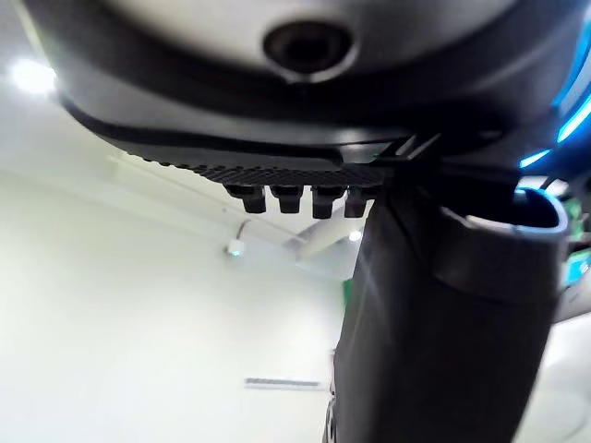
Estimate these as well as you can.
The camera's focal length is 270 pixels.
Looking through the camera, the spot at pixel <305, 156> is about six centimetres away.
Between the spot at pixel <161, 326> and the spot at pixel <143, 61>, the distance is one hundred fifty-four centimetres.
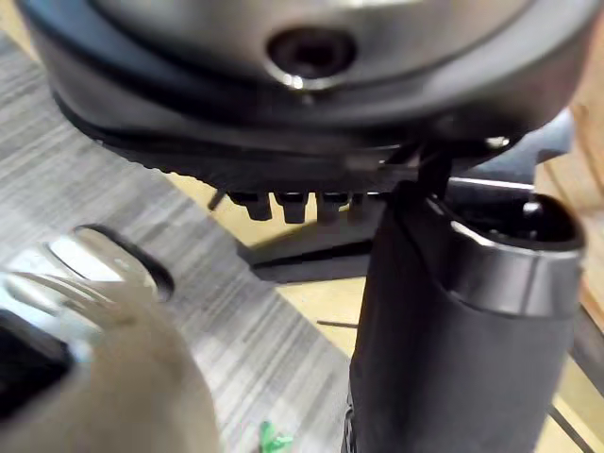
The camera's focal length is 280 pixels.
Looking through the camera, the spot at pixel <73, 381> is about fourteen centimetres away.
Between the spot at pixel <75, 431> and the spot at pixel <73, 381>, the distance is three centimetres.
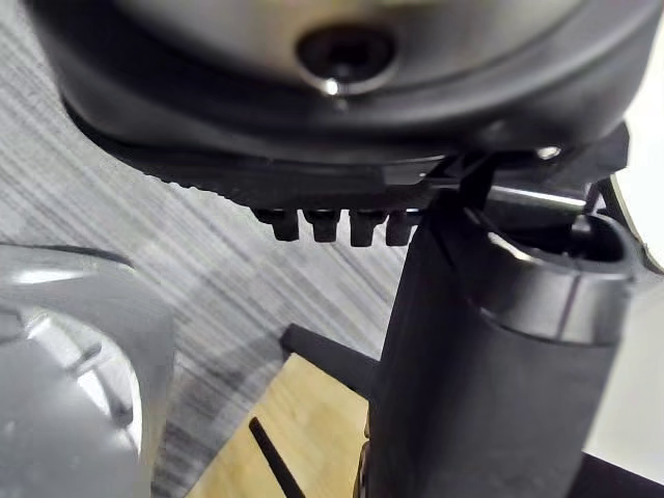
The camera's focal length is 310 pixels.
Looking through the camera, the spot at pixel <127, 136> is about five centimetres away.
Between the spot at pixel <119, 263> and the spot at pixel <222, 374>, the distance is twenty-seven centimetres.
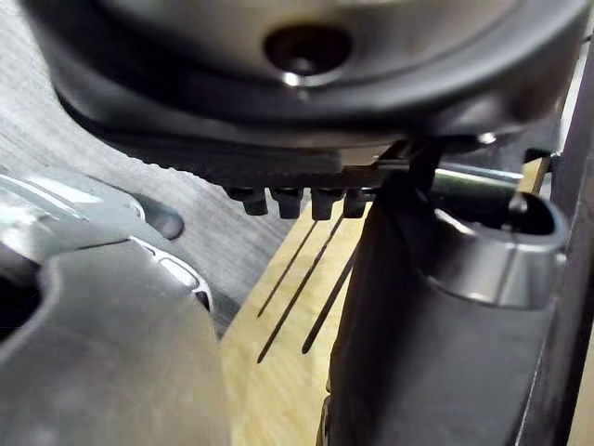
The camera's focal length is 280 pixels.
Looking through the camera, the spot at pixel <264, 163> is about six centimetres away.
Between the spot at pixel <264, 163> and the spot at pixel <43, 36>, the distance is four centimetres.
